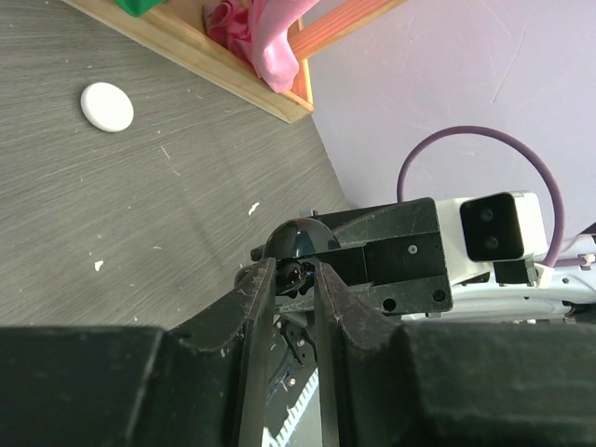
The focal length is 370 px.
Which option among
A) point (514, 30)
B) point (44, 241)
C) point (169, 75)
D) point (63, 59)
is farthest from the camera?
point (514, 30)

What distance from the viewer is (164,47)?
438mm

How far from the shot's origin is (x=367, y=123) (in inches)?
28.71

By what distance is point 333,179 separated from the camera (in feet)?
2.453

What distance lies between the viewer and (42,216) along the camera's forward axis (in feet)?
1.006

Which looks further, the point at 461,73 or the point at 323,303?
the point at 461,73

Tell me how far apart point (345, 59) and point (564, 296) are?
0.538 meters

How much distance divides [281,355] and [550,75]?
59.9 cm

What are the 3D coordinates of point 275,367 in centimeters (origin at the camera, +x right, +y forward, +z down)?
(-3.1, 48.9, 19.1)

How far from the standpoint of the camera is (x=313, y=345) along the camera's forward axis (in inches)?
21.06

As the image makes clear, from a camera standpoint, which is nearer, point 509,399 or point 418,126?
point 509,399

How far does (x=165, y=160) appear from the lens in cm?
42.1

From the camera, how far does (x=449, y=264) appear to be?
0.246 meters

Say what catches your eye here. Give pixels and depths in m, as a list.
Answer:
- earbud (295, 272): 0.163 m
- white puck (107, 104): 0.358 m

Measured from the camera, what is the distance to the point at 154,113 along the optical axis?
42.2 cm

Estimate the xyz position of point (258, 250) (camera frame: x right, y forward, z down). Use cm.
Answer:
(-2.0, 18.8, 1.3)

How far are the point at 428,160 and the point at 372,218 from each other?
21.50 inches

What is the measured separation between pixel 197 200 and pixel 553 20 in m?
0.587
